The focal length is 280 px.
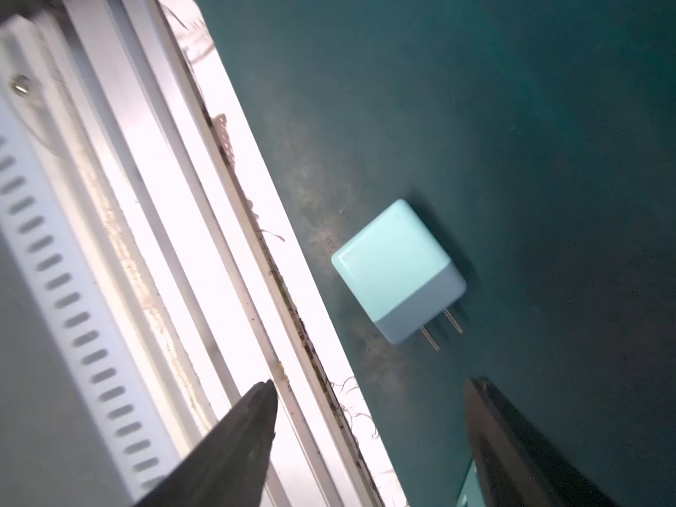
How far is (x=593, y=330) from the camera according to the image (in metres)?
0.131

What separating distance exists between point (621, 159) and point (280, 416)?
0.212 m

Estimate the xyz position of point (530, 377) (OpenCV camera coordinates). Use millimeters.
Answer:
(100, 59, 139)

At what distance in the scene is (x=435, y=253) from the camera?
116 mm

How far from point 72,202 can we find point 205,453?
0.557 feet

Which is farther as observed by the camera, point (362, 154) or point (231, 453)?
point (362, 154)

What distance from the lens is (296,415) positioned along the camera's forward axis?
0.536 feet

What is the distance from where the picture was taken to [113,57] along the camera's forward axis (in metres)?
0.159

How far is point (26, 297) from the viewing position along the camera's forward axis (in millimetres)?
182

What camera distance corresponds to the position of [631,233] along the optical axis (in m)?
0.124

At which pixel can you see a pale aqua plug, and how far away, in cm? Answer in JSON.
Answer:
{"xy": [397, 271], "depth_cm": 11.8}

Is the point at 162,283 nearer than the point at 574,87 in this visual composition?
No

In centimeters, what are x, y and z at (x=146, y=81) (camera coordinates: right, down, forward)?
(-10.0, -8.5, 15.8)

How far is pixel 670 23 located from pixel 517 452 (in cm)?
18.2

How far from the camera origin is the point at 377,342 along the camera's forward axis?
0.151 m

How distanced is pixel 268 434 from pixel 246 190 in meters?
0.107

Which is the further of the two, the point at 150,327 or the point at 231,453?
the point at 150,327

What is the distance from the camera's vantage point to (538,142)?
127mm

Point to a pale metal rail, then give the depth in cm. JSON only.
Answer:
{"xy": [205, 263], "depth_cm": 16.3}
